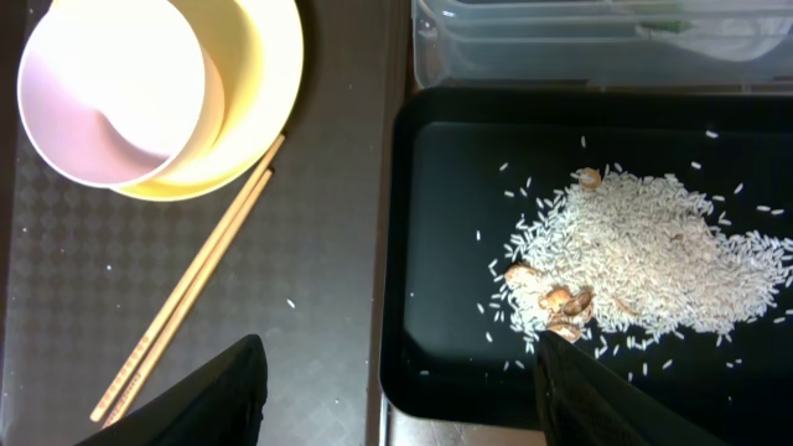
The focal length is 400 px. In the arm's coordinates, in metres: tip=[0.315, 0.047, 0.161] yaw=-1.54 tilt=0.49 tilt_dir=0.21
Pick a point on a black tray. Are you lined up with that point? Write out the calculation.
Black tray: pixel (466, 130)
Spot straight below the gripper: (418, 287)
Gap right in the picture ≈ 0.031 m
Gap up in the picture ≈ 0.102 m
Picture right, in the arm's axes = (cos(yaw), sin(yaw)) = (cos(-1.54), sin(-1.54)) = (0.031, -1.000)
Picture up, in the arm's axes = (-sin(yaw), cos(yaw)) = (1.000, 0.031)
Move = gap right · picture right + gap up · picture up = 0.031 · (0.031, -1.000) + 0.102 · (1.000, 0.031) = (0.103, -0.028) m
New position = tip + move = (0.315, 0.047) + (0.103, -0.028) = (0.418, 0.019) m
Length of the move = √(0.103² + (-0.028)²) = 0.107 m
Lined up (within 0.02 m)? 0.107 ≥ 0.02, so no
